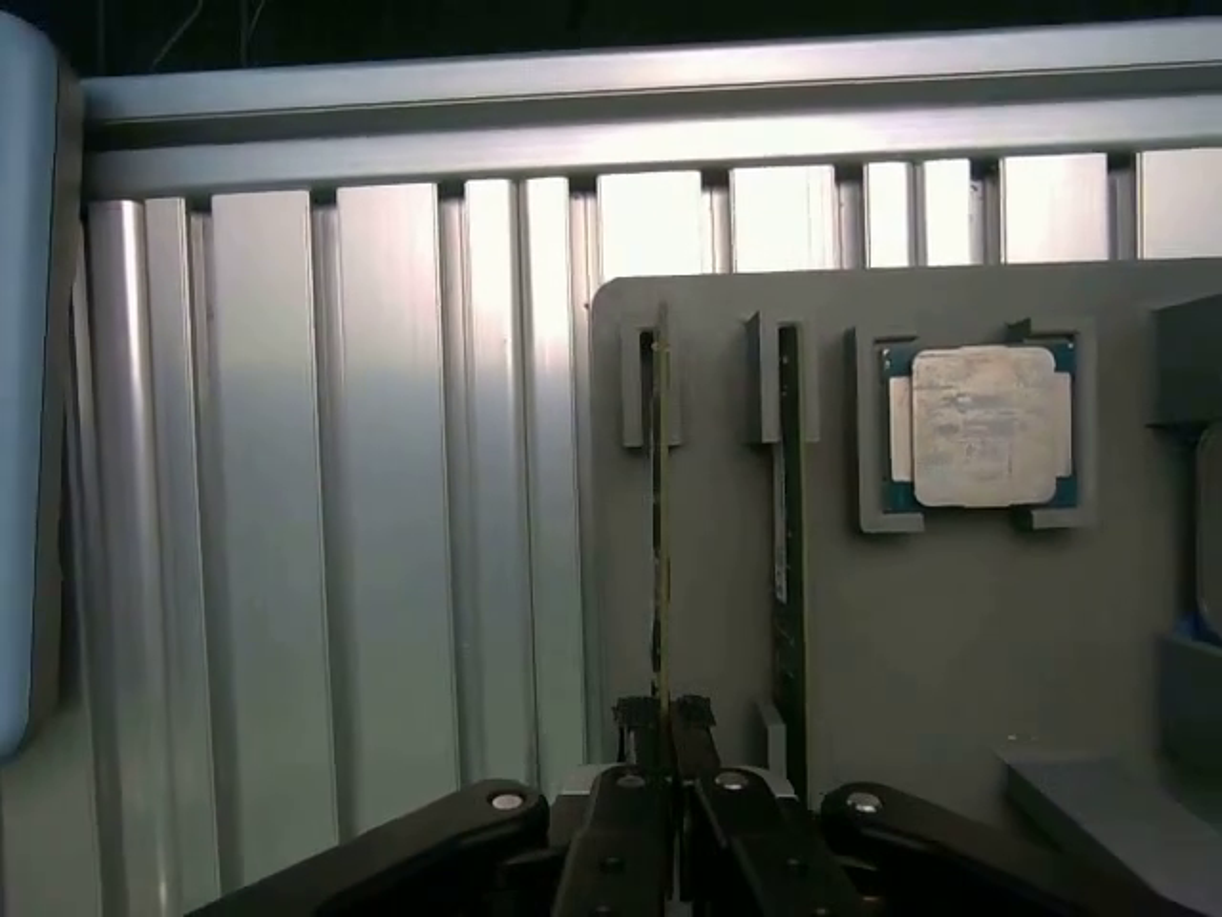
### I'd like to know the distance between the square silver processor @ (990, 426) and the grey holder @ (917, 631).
0.062 metres

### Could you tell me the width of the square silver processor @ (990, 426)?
Close to 0.039 metres.

